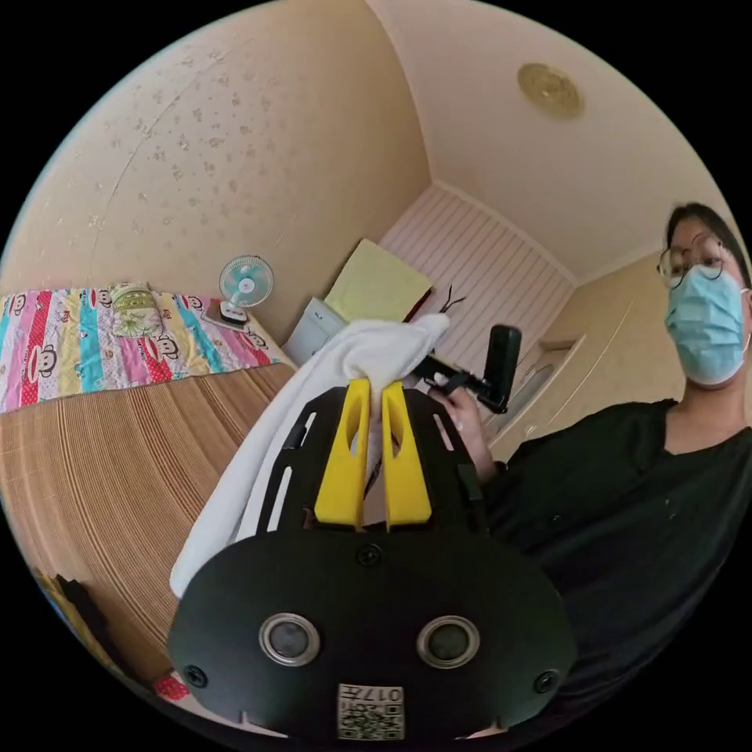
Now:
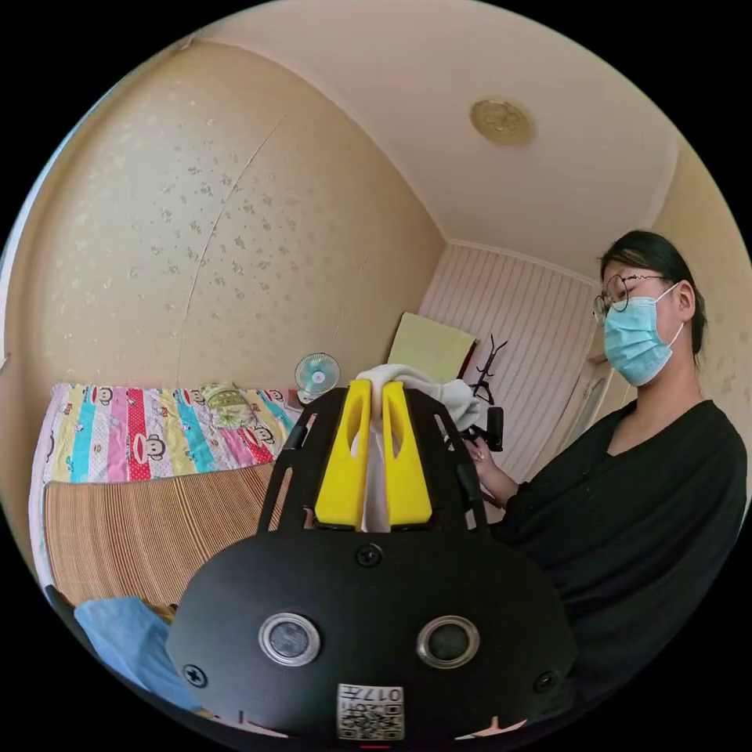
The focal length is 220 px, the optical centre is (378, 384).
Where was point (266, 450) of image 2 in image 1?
[166, 367]
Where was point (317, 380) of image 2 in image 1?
[245, 289]
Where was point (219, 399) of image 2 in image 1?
[126, 301]
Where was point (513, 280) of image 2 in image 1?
[489, 241]
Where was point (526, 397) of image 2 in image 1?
[470, 359]
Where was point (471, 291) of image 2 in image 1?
[442, 237]
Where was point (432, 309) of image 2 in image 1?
[394, 243]
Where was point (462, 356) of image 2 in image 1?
[414, 300]
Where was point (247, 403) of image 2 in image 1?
[156, 308]
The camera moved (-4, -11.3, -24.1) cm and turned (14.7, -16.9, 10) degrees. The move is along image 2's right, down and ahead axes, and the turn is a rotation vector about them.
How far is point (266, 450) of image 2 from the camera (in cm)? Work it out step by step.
In image 1: (166, 367)
Lens distortion: too large to triangulate
Depth by eye ≈ 120.1 cm
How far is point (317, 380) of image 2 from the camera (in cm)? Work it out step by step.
In image 1: (245, 289)
Lens distortion: too large to triangulate
Depth by eye ≈ 180.2 cm
